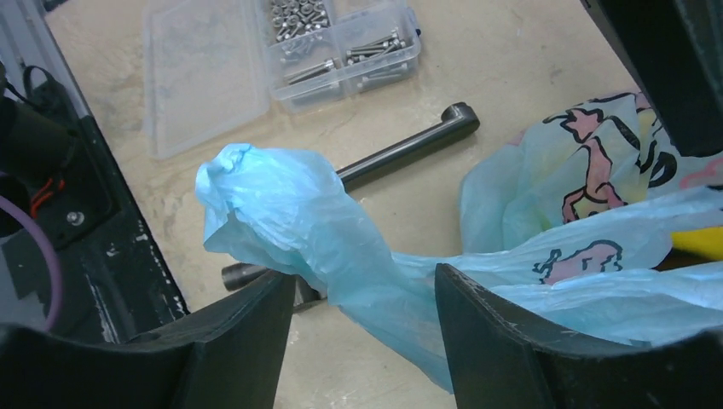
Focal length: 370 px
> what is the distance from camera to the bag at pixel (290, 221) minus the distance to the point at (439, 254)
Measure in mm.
about -165 millimeters
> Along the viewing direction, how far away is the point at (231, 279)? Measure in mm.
about 276 millimeters
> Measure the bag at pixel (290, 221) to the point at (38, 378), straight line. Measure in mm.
about 84 millimeters
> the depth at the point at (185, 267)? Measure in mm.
about 320 millimeters
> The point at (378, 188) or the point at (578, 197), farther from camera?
the point at (378, 188)
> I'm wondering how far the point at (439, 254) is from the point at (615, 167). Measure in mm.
about 129 millimeters
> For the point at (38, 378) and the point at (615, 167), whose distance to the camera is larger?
the point at (615, 167)
